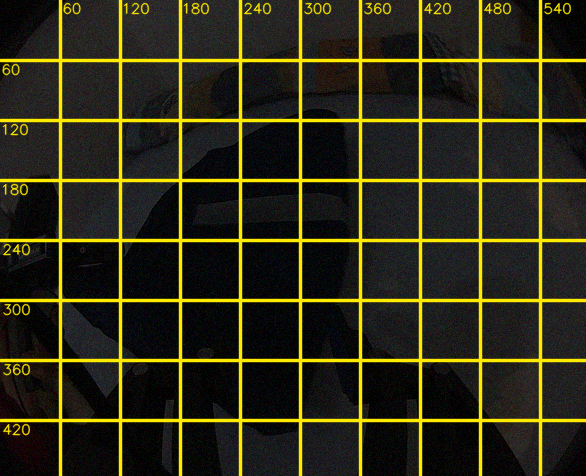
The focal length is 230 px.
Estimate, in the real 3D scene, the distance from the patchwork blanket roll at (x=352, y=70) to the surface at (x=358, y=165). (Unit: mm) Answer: 298 millimetres
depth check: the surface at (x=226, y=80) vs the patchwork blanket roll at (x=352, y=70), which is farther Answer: the surface at (x=226, y=80)
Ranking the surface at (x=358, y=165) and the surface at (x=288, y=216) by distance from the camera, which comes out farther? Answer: the surface at (x=358, y=165)
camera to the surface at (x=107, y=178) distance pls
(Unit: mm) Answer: 720 millimetres
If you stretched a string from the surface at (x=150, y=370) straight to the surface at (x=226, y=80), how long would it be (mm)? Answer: 669 millimetres
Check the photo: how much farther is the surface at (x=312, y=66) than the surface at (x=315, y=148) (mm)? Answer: 163 millimetres
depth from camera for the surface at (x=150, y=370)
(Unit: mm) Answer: 62 millimetres
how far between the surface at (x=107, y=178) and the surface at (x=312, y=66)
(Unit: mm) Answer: 947 millimetres
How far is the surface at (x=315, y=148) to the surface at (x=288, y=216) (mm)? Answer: 89 millimetres
